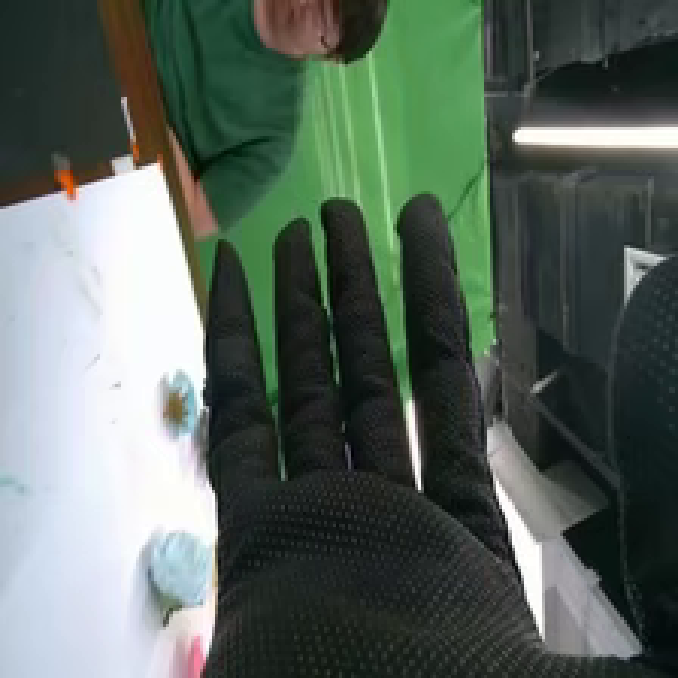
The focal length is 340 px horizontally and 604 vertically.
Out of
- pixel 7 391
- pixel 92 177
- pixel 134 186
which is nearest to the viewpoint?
pixel 7 391

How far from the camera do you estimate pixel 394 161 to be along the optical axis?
125.3 cm

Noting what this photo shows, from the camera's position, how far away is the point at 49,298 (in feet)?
0.650

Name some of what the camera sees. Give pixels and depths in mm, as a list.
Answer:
- pale blue flower [180, 567]: 254 mm

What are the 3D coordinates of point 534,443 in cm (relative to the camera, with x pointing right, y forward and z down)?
(173.5, 307.2, 54.2)

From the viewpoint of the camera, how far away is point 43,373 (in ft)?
0.606

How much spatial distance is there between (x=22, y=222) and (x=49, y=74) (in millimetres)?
80

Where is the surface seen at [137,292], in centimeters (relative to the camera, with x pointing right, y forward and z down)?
(-17.9, 29.8, -2.2)

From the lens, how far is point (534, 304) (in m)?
2.224

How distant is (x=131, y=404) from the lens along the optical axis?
0.261 meters

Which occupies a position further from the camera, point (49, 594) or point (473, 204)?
point (473, 204)

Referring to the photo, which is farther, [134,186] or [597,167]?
[597,167]

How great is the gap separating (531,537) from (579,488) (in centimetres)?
51.0

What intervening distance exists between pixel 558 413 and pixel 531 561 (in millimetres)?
711

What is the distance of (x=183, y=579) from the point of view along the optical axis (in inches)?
9.94

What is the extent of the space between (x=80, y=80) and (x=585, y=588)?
2.971m

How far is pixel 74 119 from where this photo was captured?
248mm

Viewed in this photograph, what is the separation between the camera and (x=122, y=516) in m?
0.228
